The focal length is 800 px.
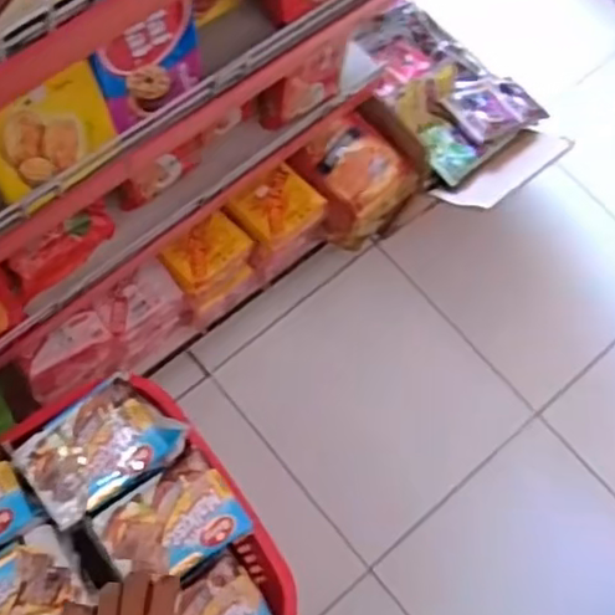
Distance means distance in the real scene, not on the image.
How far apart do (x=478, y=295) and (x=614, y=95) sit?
0.630 m

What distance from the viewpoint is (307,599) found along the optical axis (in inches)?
52.95

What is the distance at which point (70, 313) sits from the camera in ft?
3.316

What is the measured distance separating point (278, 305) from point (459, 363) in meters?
0.358

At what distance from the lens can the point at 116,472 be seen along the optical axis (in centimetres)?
65.5

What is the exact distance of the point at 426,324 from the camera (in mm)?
1526

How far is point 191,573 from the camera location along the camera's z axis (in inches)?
25.84

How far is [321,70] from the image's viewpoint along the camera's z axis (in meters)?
1.030

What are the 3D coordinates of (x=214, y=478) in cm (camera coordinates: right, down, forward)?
(-8.2, 14.4, 68.4)

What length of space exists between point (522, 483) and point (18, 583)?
3.394 feet

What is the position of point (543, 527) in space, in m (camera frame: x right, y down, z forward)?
(0.376, 0.361, 1.455)

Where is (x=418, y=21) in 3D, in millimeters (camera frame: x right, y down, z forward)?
(180, -489, 1397)

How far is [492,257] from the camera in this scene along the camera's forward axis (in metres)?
1.477

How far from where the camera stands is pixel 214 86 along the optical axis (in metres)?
0.783

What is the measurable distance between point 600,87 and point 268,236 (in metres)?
0.969

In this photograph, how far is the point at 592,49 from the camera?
1808 mm
